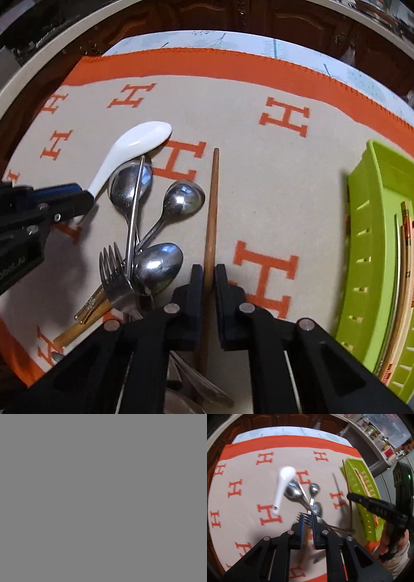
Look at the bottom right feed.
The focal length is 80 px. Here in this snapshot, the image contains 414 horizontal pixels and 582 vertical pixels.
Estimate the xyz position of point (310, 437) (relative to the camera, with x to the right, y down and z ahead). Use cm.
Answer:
(1.1, -24.3, 27.0)

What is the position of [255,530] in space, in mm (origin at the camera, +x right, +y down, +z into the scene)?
(-108, 73, 125)

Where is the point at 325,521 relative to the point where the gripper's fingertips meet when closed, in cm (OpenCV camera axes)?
(3.7, 2.4, 3.7)

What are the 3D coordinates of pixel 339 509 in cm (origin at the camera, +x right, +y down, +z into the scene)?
(8.3, 3.9, 19.7)

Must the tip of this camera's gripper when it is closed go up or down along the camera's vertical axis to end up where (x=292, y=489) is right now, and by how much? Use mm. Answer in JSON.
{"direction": "up", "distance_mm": 46}

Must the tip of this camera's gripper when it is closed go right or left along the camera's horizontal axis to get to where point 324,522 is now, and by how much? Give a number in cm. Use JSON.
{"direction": "right", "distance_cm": 3.5}

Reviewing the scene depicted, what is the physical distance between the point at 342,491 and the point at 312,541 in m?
0.16

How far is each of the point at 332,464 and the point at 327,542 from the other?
0.789ft

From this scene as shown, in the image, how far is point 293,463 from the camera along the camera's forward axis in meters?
0.20

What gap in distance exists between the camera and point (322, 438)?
0.29 metres

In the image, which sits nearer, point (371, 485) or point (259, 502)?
point (259, 502)

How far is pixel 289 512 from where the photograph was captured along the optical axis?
16.0 cm

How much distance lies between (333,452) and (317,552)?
13.24 inches

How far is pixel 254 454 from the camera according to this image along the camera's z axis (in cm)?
17.4

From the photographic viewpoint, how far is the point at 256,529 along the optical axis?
0.413ft

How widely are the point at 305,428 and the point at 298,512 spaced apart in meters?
0.41

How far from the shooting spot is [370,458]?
1.692ft

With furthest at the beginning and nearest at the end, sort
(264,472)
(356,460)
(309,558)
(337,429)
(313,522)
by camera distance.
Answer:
1. (337,429)
2. (356,460)
3. (264,472)
4. (309,558)
5. (313,522)

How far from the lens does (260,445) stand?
190 mm

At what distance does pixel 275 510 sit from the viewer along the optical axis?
148 mm

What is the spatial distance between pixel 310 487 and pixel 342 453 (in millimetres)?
239

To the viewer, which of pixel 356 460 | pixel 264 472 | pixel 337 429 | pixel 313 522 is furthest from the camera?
pixel 337 429

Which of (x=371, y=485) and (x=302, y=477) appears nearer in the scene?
(x=302, y=477)

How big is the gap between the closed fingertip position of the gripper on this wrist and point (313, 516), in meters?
0.02

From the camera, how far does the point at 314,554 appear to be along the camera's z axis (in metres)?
0.14

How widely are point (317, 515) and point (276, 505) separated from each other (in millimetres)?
87
